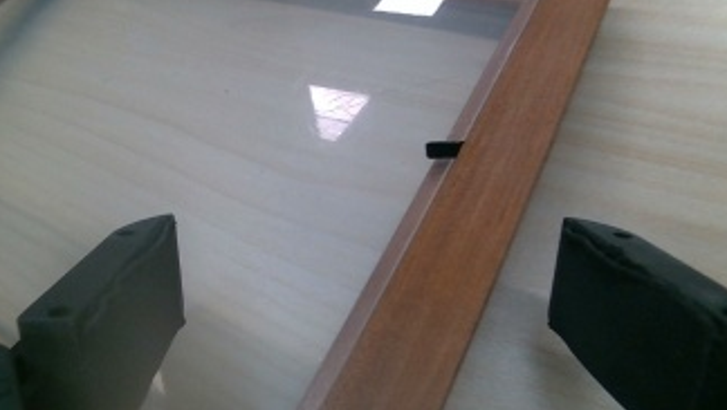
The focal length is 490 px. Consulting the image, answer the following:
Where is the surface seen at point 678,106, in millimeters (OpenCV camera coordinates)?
(85, -27, 140)

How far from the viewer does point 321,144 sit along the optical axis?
0.158 meters

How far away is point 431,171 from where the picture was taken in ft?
0.461

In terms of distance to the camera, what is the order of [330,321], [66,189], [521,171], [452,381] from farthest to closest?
[66,189] → [330,321] → [521,171] → [452,381]

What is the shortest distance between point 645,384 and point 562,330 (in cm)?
2.9

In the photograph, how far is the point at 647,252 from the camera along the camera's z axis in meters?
0.078

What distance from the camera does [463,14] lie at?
171mm

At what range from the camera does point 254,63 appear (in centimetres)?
18.1

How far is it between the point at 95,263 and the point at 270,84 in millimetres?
114

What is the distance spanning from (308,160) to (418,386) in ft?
0.292

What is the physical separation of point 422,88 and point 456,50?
18 millimetres

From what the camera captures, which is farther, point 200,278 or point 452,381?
point 200,278

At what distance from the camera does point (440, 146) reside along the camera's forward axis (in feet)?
0.432

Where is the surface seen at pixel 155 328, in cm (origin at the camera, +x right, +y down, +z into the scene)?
(-3.7, 2.2, 8.3)

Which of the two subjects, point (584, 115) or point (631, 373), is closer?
point (631, 373)

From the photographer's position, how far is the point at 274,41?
184mm

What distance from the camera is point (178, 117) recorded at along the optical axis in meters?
0.176

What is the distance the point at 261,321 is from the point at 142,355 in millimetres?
59

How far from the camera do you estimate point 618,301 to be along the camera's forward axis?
0.259 ft

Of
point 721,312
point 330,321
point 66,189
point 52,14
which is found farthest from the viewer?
point 52,14

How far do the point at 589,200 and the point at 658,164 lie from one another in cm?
2.0

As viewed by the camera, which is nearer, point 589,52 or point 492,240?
point 492,240

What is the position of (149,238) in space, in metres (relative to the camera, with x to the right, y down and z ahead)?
(-0.037, 0.006, 0.082)
